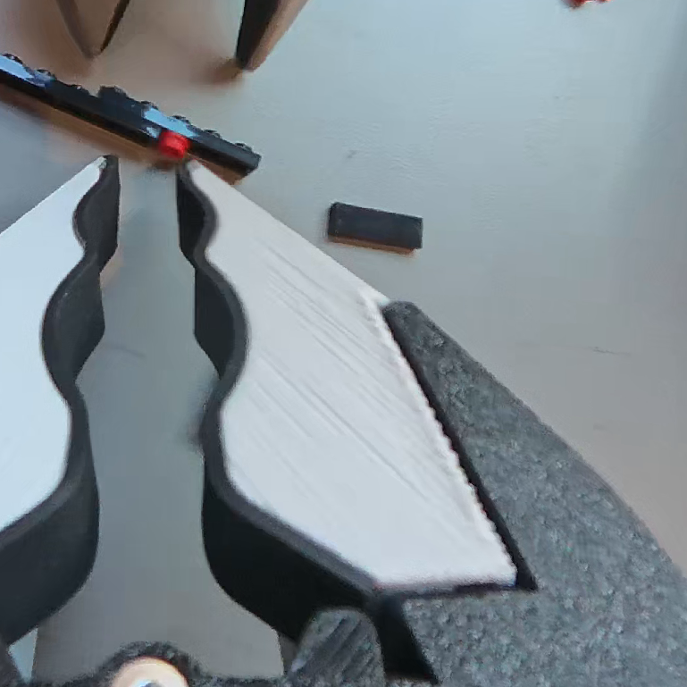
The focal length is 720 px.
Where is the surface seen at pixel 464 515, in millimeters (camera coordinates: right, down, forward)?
(10, 16, 78)

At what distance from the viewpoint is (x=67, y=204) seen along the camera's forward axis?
10.9cm

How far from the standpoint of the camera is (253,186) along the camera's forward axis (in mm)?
169

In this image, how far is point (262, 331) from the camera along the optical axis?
93mm

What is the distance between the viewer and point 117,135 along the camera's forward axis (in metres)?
0.153

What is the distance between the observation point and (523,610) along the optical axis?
72mm

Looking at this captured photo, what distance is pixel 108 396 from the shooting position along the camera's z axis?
0.150 m

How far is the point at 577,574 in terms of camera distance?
2.98 inches

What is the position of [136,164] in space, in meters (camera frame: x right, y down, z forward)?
(-0.048, -0.042, 0.156)

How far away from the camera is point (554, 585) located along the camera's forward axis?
0.074 meters

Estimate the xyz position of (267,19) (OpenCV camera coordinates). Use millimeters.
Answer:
(-17, -73, 152)

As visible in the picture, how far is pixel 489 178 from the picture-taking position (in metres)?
0.201
